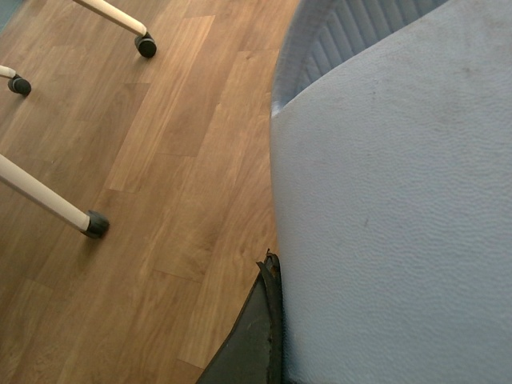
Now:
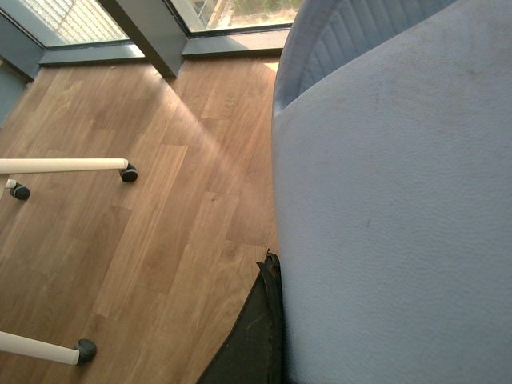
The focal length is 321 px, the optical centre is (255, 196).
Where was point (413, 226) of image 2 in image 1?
moved
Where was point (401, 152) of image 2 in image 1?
moved
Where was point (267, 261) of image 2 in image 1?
on the gripper
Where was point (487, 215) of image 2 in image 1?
moved
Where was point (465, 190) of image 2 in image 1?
moved
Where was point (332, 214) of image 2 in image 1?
moved
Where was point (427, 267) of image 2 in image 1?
moved
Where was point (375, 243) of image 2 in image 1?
moved
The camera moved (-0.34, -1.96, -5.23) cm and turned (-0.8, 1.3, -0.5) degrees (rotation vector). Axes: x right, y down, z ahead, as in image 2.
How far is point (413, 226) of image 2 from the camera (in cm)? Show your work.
Match in image 1: it moved, so can't triangulate
Depth ~ 7.0 cm
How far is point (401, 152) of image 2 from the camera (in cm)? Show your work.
Match in image 1: it moved, so can't triangulate
Depth ~ 6.7 cm
